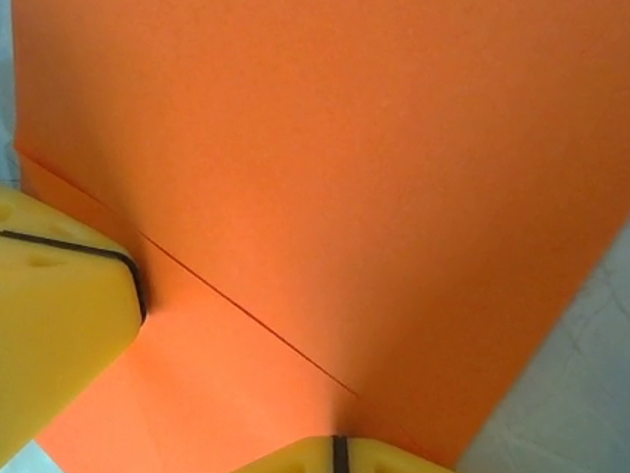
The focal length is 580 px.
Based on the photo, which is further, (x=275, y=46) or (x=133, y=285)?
(x=133, y=285)

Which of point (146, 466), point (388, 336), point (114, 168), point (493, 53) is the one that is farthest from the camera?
point (146, 466)

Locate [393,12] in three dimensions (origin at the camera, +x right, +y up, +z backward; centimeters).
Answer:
(0.8, 2.4, -6.1)

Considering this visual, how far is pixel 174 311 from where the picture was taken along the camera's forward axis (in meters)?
0.10

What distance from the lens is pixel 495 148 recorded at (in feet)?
0.20

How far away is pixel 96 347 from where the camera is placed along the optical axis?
0.10 meters

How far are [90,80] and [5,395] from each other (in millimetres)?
50

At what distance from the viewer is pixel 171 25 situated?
80 millimetres

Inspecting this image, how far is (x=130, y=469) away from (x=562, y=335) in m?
0.12

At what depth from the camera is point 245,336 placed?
9.6cm

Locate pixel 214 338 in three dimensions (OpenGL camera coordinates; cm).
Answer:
(-1.7, -1.8, -10.1)

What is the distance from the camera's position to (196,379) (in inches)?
4.31

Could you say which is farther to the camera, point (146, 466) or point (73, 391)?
point (146, 466)

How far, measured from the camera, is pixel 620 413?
0.208 feet

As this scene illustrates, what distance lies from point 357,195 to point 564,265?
26mm

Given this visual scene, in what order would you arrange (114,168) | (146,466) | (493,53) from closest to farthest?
(493,53) < (114,168) < (146,466)

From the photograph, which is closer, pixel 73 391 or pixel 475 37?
pixel 475 37

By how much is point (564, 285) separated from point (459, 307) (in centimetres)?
1.3

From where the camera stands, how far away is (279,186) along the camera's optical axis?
80 millimetres

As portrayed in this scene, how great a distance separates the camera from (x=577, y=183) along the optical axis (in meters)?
0.06

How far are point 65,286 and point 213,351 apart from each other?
0.03 m

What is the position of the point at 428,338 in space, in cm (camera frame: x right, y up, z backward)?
(1.5, -1.3, -7.5)
